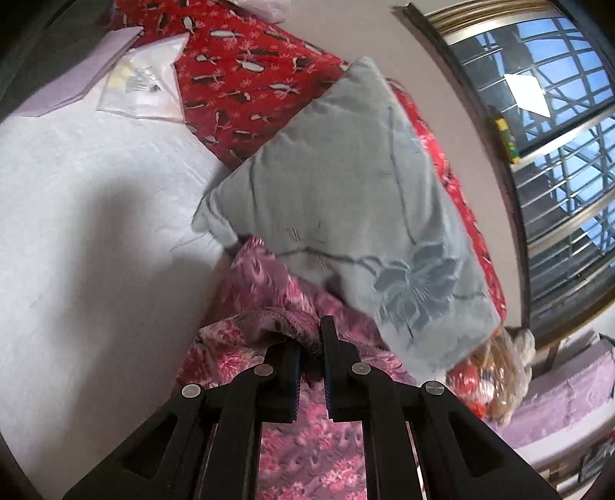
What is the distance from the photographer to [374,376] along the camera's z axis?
7.0 cm

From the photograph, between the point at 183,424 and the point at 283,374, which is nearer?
the point at 183,424

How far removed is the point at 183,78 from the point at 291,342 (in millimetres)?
424

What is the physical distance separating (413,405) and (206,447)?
65 mm

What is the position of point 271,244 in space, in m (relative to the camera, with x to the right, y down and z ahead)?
(-0.038, -0.009, 0.253)

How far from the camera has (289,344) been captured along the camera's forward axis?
9.7 centimetres

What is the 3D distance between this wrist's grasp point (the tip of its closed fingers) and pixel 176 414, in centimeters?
9.0

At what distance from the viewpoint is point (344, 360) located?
8.4cm

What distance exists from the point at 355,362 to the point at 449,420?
4.3 cm

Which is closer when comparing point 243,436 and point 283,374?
point 243,436

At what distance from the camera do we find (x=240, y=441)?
0.045 meters

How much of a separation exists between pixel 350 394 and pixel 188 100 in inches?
16.64

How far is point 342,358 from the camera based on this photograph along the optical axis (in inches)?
3.36

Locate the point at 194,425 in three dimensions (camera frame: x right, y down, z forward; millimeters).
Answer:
(-32, 48, 48)

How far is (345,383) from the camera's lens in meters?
0.073

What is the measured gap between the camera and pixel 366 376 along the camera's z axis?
0.071 m

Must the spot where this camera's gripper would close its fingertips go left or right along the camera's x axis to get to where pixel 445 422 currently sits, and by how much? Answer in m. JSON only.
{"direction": "right", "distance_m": 0.039}

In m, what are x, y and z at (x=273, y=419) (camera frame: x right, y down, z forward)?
(-0.011, 0.054, 0.064)

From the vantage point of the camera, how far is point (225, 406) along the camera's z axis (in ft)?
0.183

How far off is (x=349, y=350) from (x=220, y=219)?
0.203 metres

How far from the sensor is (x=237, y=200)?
0.241 metres

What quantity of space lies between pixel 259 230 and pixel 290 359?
18.1cm

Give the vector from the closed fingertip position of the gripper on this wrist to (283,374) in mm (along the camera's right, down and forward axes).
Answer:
(-9, 9, -52)
